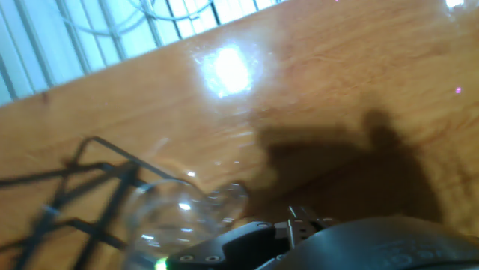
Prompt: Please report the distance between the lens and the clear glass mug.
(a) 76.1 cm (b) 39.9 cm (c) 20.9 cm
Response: b

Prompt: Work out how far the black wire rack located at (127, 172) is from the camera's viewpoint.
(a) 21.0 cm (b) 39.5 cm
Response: b

